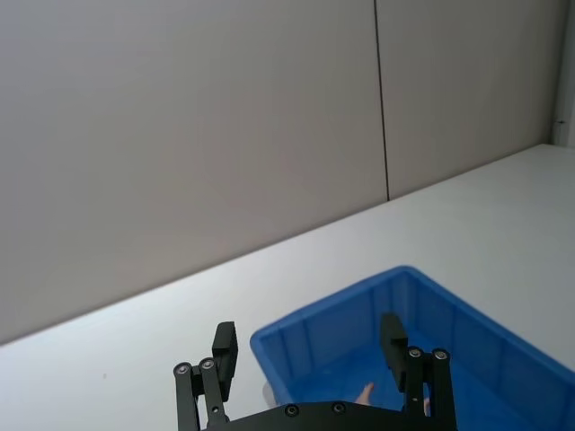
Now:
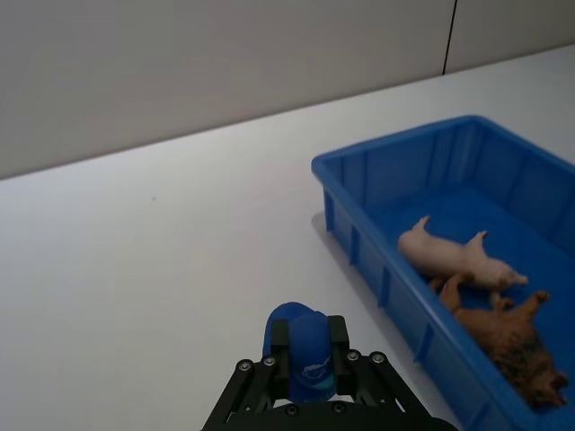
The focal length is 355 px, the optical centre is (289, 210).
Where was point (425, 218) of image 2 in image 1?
[369, 386]
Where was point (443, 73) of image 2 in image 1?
[388, 199]
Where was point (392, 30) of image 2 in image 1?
[333, 173]
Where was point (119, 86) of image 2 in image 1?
[75, 260]
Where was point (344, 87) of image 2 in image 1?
[297, 226]
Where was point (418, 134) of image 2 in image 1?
[353, 294]
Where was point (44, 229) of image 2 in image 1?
out of view
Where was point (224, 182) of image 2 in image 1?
[177, 349]
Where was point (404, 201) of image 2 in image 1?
[354, 357]
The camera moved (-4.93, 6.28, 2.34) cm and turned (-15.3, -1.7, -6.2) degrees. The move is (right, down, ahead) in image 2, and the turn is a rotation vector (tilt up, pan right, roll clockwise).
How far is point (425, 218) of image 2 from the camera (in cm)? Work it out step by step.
Same point in image 1: (369, 386)
Lens distortion: small
Corrected for the turn = (369, 386) rotated by (15.3, 1.7, 6.2) degrees = (359, 288)
Shift in y = 288 − 218 = 70 px
Pixels from centre = 288 − 210 = 78 px
Depth = (focal length × move down − pixels from centre × move ahead) / shift = (355 × 6.28 − 78 × 2.34) / 70 = (2229.4 − 182.52) / 70 = 2046.88 / 70 = 29.2 cm
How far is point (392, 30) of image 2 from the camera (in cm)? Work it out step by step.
Same point in image 1: (333, 173)
Lens distortion: small
Corrected for the turn = (333, 173) rotated by (15.3, 1.7, 6.2) degrees = (356, 78)
Shift in y = 78 − 30 = 48 px
Pixels from centre = 78 − 210 = -132 px
Depth = (focal length × move down − pixels from centre × move ahead) / shift = (355 × 6.28 − (-132) × 2.34) / 48 = (2229.4 − (-308.88)) / 48 = 2538.28 / 48 = 52.9 cm
